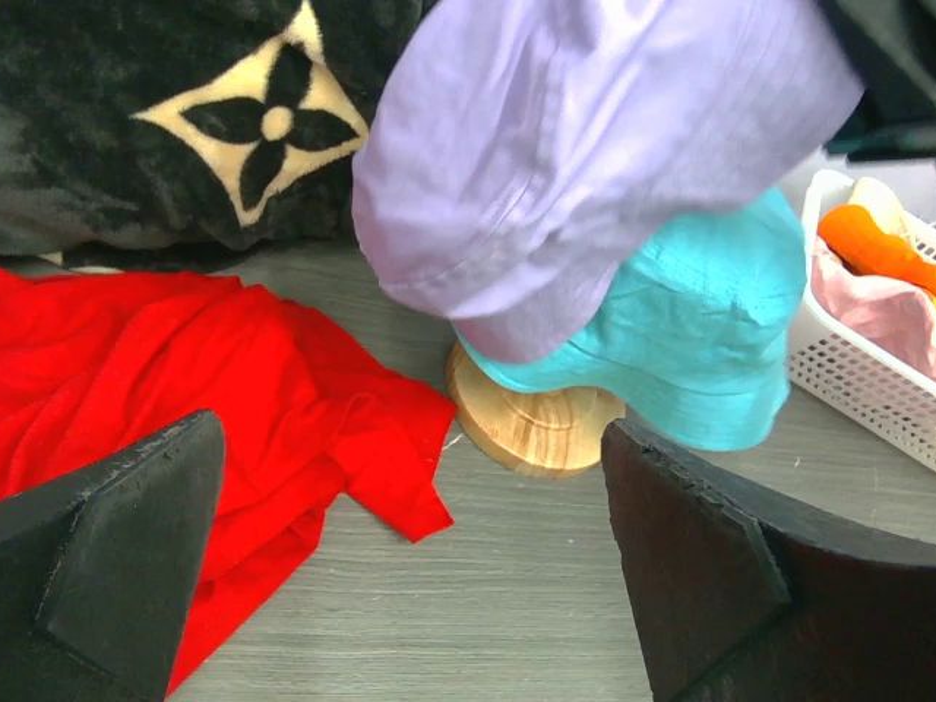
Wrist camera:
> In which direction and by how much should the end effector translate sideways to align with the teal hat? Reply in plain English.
That's 15.1 centimetres to the right.
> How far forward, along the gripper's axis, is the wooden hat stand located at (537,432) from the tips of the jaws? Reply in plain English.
The wooden hat stand is 18.2 centimetres ahead.
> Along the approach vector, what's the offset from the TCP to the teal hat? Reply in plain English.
About 15.2 centimetres along the axis.
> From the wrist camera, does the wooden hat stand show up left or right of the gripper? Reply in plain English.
It's right for the wooden hat stand.
